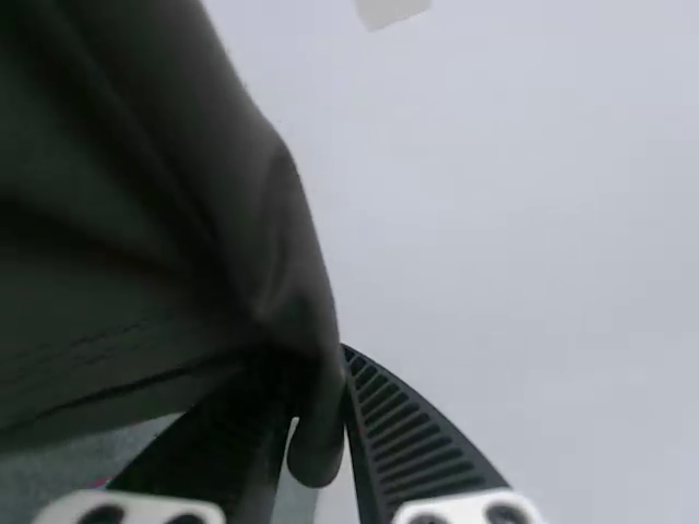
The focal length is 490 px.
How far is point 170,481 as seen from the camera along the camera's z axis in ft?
0.254

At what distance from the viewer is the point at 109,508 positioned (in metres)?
0.070
